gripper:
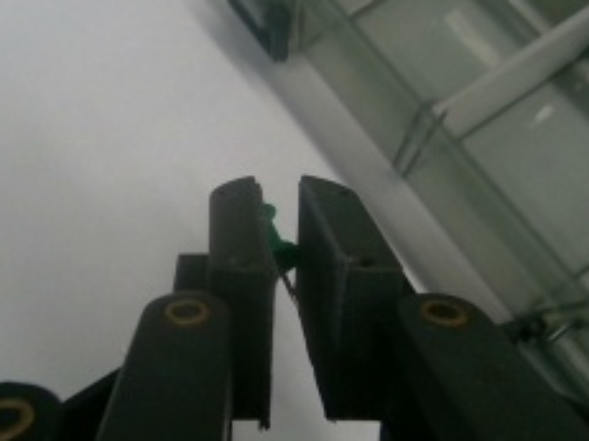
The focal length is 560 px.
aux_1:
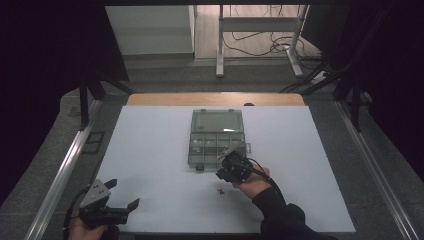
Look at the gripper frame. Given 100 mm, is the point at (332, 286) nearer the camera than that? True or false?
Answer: true
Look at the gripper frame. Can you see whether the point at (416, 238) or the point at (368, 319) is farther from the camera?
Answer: the point at (416, 238)
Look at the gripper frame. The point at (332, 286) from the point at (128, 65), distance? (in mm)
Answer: approx. 116 mm
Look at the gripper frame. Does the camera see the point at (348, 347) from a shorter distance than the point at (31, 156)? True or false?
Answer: true
